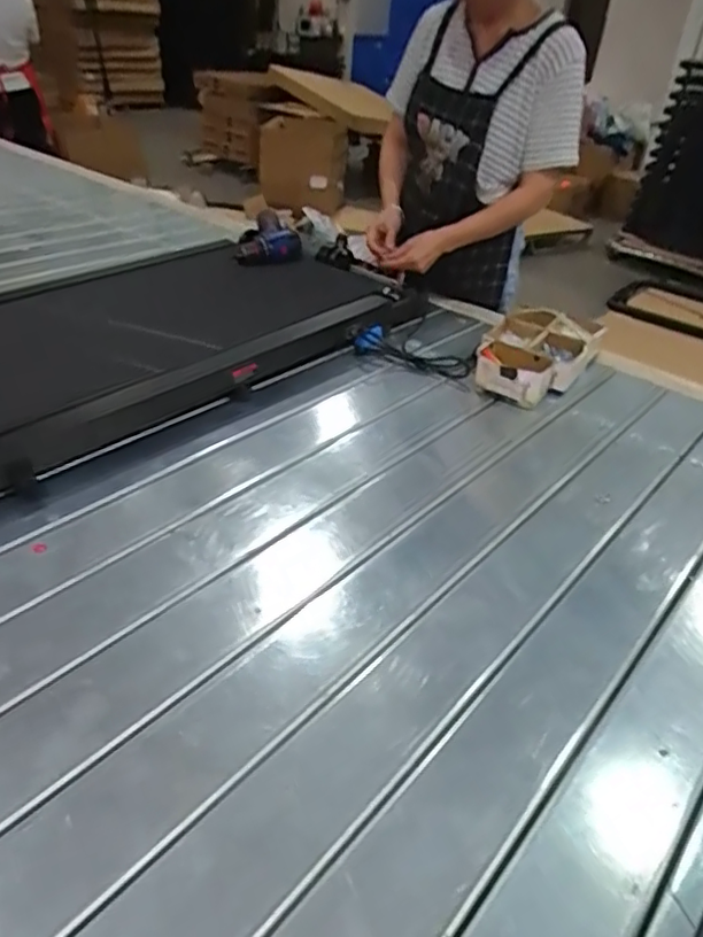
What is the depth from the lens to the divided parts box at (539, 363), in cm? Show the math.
Edge pixels: (476, 353), (597, 353)
Real span parallel to the image plane ≈ 22.8 cm
Span in the image = 597 − 476 = 121 px
Focal length ≈ 660 px
Depth = focal length × real span / span in the image = 660 × 22.8 / 121 = 124.4 cm
